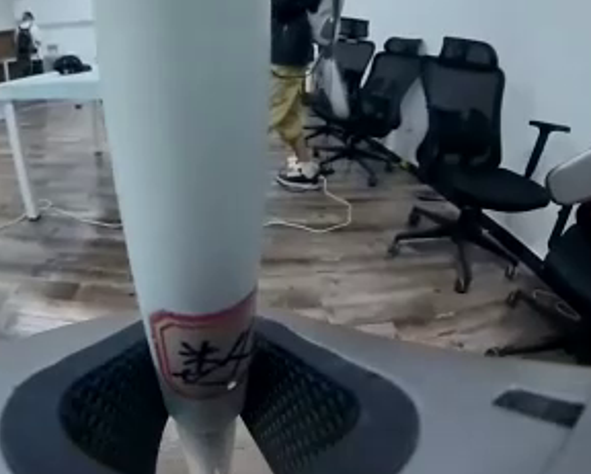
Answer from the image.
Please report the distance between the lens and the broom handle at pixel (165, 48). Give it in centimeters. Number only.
3.7
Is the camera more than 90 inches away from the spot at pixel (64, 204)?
No.
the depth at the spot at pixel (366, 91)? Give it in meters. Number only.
2.466
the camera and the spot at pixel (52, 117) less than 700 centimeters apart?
Yes.
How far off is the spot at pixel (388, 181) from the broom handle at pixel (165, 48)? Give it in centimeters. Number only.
249.9
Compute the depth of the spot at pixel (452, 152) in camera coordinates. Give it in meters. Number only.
1.652
